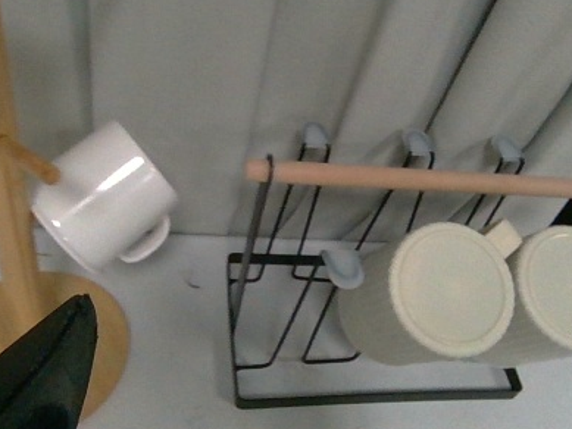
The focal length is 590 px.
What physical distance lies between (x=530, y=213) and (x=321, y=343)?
0.18 metres

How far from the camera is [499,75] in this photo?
38.2 cm

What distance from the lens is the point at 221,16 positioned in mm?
319

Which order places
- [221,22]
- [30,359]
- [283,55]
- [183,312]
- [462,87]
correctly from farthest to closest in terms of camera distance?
1. [183,312]
2. [462,87]
3. [283,55]
4. [221,22]
5. [30,359]

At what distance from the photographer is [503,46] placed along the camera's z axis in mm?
363

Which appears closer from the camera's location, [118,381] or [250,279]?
[118,381]

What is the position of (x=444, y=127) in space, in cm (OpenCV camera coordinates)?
(11.5, -6.4, 42.4)

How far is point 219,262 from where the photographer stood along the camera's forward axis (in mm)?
507

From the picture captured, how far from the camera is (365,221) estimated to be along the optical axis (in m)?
0.48

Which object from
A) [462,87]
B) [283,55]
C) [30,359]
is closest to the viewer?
[30,359]

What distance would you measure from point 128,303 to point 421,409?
0.24 m

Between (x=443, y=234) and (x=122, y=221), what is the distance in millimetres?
181

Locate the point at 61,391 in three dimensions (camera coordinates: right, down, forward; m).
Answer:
(-0.033, 0.026, 0.086)

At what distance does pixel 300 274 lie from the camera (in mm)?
515

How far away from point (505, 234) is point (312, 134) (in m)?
0.14

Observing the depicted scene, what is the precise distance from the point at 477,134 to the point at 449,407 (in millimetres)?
211

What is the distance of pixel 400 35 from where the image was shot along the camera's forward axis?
0.35 meters

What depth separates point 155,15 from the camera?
0.31 meters

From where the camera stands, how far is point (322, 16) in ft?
1.14

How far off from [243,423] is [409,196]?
0.20m

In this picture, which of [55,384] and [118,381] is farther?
[118,381]

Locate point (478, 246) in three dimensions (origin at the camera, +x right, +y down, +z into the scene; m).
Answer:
(0.110, 0.018, 0.340)

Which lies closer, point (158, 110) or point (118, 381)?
point (158, 110)
